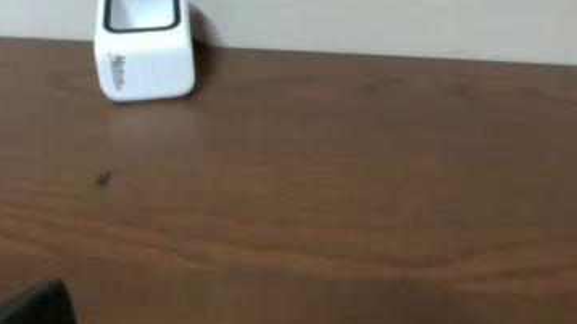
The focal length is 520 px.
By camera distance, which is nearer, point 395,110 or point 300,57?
point 395,110

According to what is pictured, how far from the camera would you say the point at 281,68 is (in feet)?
1.83

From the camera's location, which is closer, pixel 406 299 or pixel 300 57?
pixel 406 299

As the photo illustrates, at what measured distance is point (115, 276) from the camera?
327 mm

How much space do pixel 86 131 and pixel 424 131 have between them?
0.29 meters

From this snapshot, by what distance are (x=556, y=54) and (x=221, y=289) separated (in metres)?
0.45

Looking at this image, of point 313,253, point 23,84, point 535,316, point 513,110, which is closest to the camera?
point 535,316

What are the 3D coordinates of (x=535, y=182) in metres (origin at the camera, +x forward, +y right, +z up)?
(0.389, 0.190, -0.016)

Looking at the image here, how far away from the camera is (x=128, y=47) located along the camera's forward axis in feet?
1.53

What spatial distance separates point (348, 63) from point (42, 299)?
19.90 inches

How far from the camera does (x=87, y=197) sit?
389 mm

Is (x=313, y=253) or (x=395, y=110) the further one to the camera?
(x=395, y=110)

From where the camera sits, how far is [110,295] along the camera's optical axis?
1.031 feet

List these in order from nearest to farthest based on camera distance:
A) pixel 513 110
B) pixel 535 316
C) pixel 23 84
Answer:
pixel 535 316 → pixel 513 110 → pixel 23 84

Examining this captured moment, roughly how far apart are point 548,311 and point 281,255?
0.16m

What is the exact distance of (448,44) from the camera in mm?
562

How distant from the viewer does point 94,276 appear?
12.90 inches

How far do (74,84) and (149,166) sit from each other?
7.01 inches

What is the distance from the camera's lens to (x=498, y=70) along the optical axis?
0.55 meters

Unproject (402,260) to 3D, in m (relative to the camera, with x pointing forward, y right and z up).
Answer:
(0.330, 0.072, -0.062)

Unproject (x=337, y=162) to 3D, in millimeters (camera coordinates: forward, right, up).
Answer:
(416, 40, 0)

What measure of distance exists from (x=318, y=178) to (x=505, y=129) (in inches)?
7.18

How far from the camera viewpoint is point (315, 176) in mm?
403
